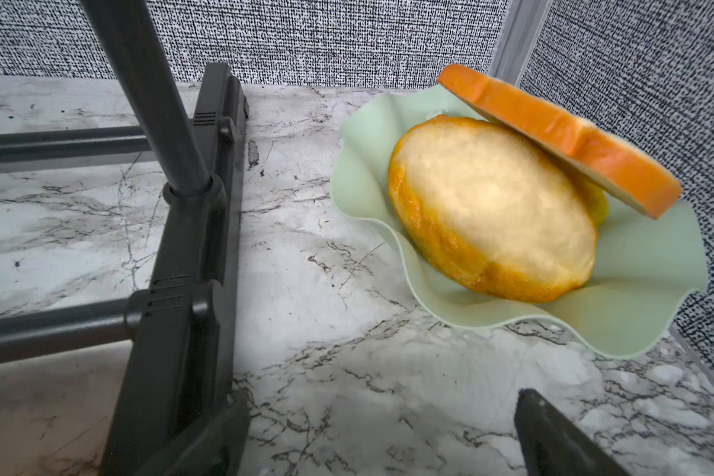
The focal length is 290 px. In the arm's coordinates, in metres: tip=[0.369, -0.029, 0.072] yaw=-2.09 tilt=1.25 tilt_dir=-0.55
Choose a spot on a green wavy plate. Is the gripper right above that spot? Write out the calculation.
Green wavy plate: pixel (652, 271)
Where the gripper would land: (374, 453)
Gap right in the picture ≈ 0.140 m
Gap up in the picture ≈ 0.067 m
Picture right, in the arm's axes = (cos(yaw), sin(yaw)) = (cos(-2.09), sin(-2.09)) = (-0.496, -0.868)
Picture up, in the arm's axes = (-sin(yaw), cos(yaw)) = (0.868, -0.496)
Move = gap right · picture right + gap up · picture up = 0.140 · (-0.496, -0.868) + 0.067 · (0.868, -0.496) = (-0.011, -0.155) m
Target = tip + move = (0.369, -0.029) + (-0.011, -0.155) = (0.358, -0.184) m
Distance to move = √((-0.011)² + (-0.155)²) = 0.155 m
Lined up (within 0.02 m)? 0.155 ≥ 0.02, so no
